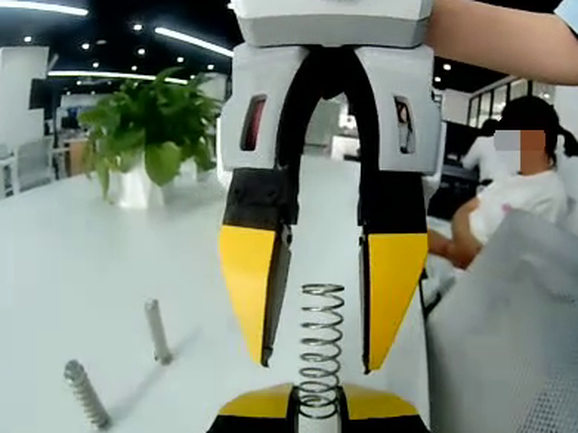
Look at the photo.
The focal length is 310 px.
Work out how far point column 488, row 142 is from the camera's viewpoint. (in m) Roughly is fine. About 2.34 m.
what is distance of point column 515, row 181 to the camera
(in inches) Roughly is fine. About 33 in.
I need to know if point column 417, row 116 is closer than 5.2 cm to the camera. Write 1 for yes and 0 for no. 0
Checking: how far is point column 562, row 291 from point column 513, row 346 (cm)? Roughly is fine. About 6 cm.
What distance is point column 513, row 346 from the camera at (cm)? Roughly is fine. About 18 cm.
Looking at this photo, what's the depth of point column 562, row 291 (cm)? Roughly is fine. About 16 cm.
